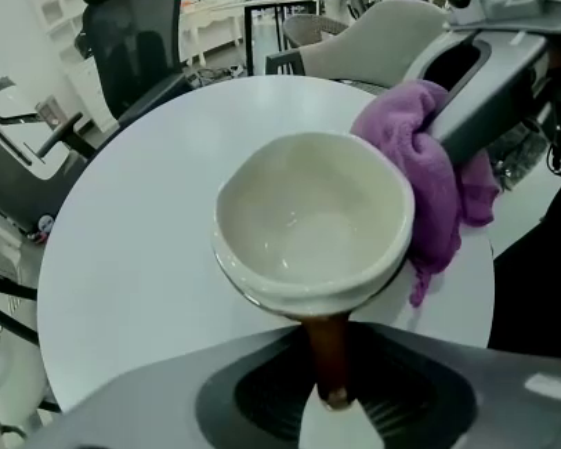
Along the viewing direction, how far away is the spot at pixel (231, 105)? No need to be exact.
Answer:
0.28 meters
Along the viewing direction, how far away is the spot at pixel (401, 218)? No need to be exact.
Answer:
0.09 meters
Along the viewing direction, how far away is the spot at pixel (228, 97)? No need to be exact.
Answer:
0.30 meters
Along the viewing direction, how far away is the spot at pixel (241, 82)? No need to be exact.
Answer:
0.32 meters
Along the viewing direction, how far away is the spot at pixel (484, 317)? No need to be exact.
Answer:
0.10 meters
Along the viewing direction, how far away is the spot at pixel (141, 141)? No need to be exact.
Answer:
0.28 meters
